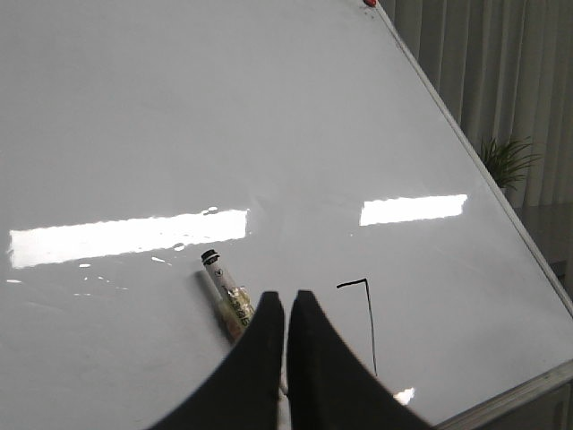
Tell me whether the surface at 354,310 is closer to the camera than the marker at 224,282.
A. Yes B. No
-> B.
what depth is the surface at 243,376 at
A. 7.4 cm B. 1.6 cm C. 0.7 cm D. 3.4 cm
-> A.
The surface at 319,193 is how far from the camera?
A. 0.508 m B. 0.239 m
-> A.
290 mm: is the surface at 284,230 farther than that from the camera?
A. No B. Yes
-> B.
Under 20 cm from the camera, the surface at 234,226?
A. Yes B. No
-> B.
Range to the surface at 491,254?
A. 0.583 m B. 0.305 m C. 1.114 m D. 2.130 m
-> A.
